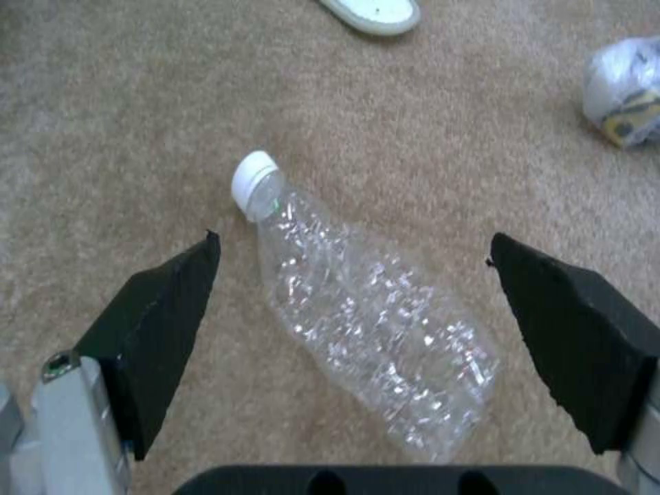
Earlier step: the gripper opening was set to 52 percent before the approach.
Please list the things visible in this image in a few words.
Plastic bottle, gripper fingers, carpet, white rounded object, crumpled clear-and-yellow item.
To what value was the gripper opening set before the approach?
The gripper opening was set to 52 percent.
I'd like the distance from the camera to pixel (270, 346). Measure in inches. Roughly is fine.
The camera is 8 inches from pixel (270, 346).
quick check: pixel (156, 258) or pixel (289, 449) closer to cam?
Closer: pixel (289, 449)
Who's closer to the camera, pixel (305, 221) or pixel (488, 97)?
I'd say pixel (305, 221).
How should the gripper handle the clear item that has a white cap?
It should close gently around the body, as the thin plastic is easily crushed.
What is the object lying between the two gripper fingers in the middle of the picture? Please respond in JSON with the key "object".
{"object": "clear plastic bottle with a white cap"}
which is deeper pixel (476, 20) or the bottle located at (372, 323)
I think pixel (476, 20).
